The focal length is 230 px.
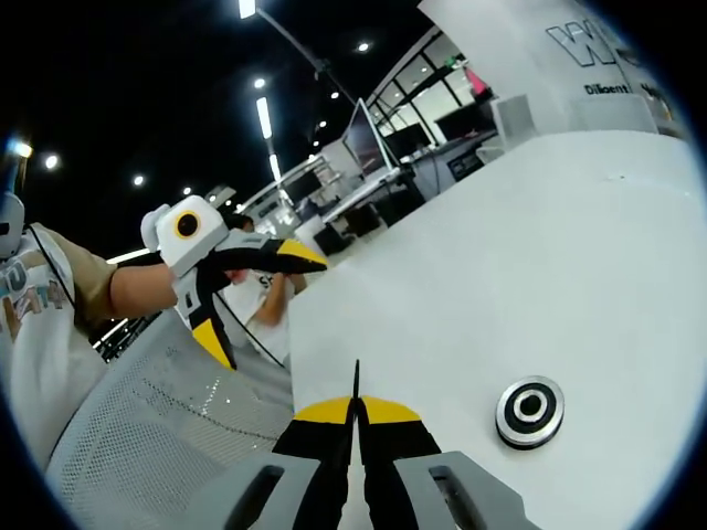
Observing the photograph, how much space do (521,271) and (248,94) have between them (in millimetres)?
2926

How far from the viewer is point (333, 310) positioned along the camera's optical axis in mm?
368

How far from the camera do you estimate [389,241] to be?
49.7 centimetres

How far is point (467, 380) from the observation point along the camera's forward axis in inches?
5.73

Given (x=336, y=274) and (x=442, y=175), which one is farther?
(x=442, y=175)

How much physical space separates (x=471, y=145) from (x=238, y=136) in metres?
2.87

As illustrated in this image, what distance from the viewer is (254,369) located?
0.28 metres

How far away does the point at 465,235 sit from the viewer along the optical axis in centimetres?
32.4

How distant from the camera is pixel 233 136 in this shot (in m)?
2.39

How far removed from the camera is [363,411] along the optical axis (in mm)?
87

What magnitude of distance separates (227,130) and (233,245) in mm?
3114

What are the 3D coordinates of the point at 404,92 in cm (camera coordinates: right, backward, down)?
(77.9, -278.7, -303.1)

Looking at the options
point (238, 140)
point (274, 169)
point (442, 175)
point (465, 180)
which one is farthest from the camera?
point (274, 169)

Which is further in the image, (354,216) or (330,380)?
(354,216)

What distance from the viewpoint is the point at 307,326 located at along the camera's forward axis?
372 millimetres

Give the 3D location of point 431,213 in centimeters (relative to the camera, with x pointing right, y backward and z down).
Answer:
(17.2, -50.0, -15.4)

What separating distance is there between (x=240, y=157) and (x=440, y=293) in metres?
3.89
